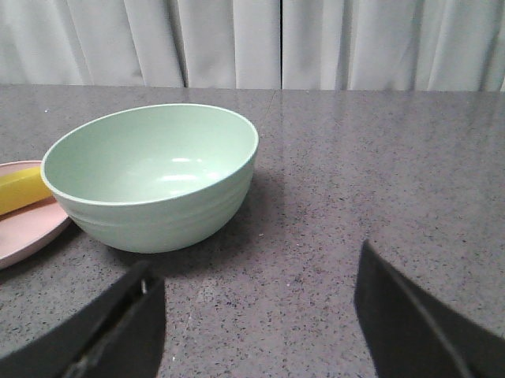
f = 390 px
Measured from the camera, the pink plate at x=28, y=227 is forty-two centimetres away.
Measured at the fingertips, my distance to the green bowl at x=150, y=179 is thirty-seven centimetres.
The side-to-side move that centers the gripper on the pink plate at x=28, y=227 is twenty-four centimetres to the left.
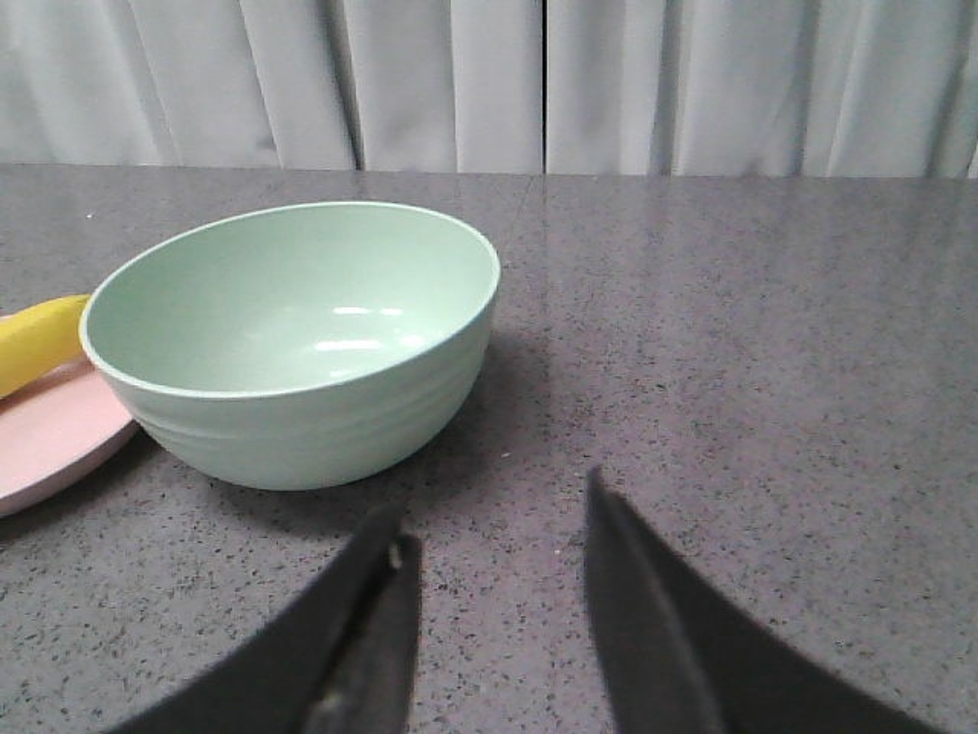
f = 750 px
Measured from the camera, the banana at x=38, y=337 is forty-six centimetres away.
Measured at the fingertips, my distance to the green bowl at x=294, y=347 is thirty-seven centimetres.
The side-to-side move that centers the gripper on the pink plate at x=63, y=424 is twenty-five centimetres to the left.
